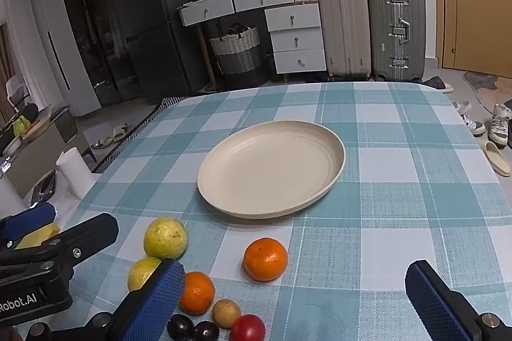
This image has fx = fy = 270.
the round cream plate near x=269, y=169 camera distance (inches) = 14
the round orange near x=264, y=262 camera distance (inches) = 9
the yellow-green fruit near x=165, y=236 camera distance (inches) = 10
